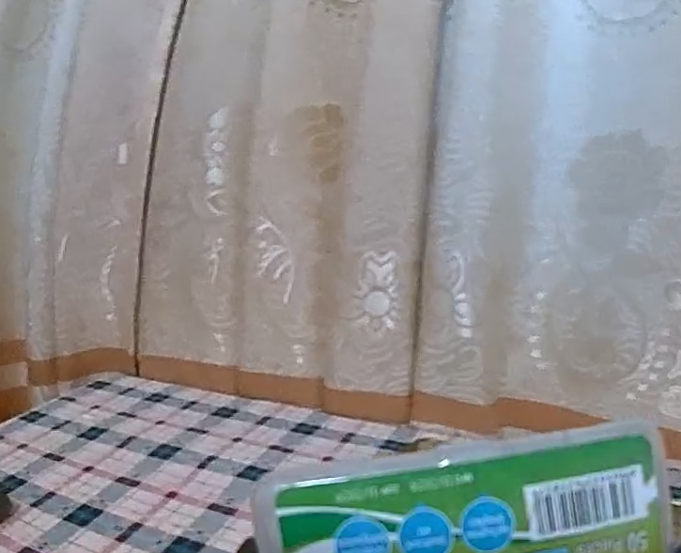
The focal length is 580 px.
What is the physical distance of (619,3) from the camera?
45.1 centimetres

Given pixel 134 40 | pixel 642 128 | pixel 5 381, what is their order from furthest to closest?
pixel 5 381 → pixel 134 40 → pixel 642 128

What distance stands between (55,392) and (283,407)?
0.296 metres

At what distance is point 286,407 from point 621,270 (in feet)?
1.129

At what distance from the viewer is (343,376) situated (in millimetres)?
551

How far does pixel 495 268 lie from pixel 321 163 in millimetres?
188

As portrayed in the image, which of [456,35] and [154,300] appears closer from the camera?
[456,35]

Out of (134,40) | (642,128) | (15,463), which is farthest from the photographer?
(134,40)

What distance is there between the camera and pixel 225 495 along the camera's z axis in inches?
14.88

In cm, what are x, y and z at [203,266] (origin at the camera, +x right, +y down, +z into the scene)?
(-14.2, -1.4, 58.6)

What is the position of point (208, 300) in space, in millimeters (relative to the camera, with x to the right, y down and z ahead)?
(-137, 21, 590)

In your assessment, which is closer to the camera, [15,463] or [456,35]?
[15,463]

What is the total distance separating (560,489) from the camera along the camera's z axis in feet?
0.294

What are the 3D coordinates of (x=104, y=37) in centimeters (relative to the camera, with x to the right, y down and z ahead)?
(-27.1, -27.2, 56.5)

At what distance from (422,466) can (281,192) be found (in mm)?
478

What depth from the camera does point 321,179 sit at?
539 mm

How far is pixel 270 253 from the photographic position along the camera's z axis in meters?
0.565

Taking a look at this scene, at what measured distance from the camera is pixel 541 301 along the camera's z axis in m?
0.503

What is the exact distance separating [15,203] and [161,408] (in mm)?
335

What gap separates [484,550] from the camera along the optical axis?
87 mm

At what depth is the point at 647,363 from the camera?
1.508 feet

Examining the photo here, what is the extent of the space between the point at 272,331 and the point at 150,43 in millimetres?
344
